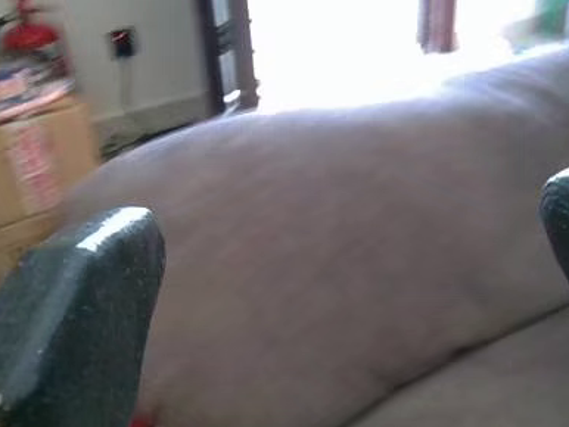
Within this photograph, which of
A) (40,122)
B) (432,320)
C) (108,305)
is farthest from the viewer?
(40,122)

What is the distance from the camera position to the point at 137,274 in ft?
0.292

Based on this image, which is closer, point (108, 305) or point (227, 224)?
point (108, 305)

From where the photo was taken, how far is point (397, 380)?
16.33 inches

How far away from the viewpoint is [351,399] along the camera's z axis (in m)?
0.398

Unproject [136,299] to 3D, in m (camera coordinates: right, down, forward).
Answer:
(-0.022, 0.013, 0.088)

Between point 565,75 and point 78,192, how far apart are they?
1.579 ft

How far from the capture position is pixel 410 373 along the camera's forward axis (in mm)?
419

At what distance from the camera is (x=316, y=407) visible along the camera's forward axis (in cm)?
38.7

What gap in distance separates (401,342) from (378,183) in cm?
12.0

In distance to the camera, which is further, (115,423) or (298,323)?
(298,323)

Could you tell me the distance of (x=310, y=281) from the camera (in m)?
0.397

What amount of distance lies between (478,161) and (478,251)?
81mm

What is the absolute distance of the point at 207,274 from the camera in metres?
0.385

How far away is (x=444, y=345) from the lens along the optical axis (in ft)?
1.412

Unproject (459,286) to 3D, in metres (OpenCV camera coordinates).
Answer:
(0.131, 0.055, 0.436)

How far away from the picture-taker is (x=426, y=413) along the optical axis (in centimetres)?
39.0

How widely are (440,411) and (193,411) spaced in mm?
164

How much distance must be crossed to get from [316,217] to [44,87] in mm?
833

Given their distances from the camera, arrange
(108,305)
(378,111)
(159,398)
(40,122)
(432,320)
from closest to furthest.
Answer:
(108,305), (159,398), (432,320), (378,111), (40,122)

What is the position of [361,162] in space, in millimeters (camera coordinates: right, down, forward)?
(59, -39, 455)

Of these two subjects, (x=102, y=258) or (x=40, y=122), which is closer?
(x=102, y=258)

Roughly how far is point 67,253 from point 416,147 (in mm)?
429
